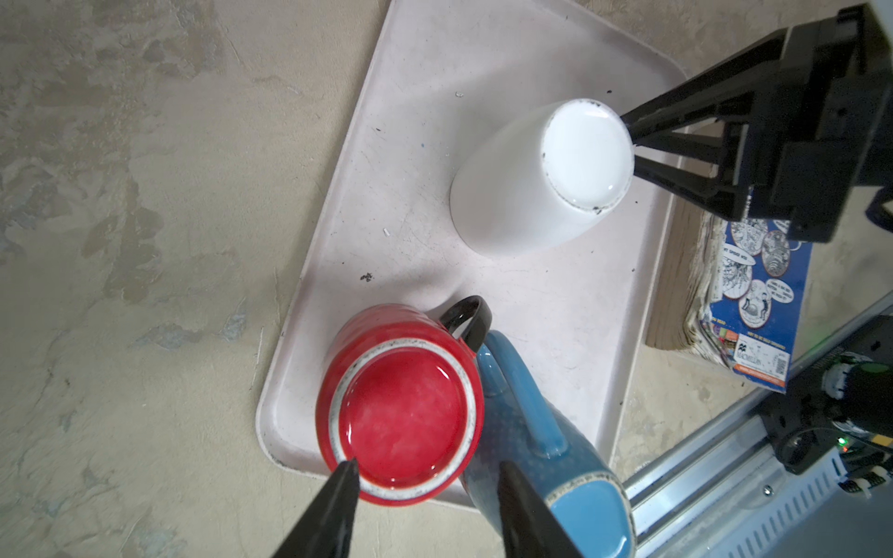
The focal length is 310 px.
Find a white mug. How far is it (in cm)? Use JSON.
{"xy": [547, 177], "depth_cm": 14.9}
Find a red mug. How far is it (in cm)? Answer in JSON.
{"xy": [401, 394], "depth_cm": 14.8}
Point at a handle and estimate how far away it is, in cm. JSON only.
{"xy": [550, 442], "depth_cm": 15.7}
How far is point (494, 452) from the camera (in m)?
0.175
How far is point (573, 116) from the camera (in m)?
0.150
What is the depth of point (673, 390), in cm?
28.1
